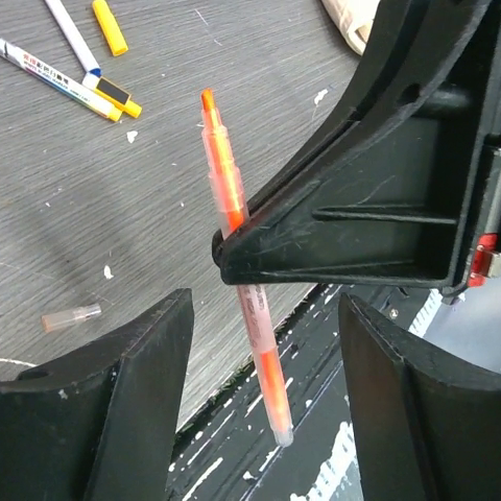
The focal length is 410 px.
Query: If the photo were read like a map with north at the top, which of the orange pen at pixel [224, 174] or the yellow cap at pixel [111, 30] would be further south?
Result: the orange pen
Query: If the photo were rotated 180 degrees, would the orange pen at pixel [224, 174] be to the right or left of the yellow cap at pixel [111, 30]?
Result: left
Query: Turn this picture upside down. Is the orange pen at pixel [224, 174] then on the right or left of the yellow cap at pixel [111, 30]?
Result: left
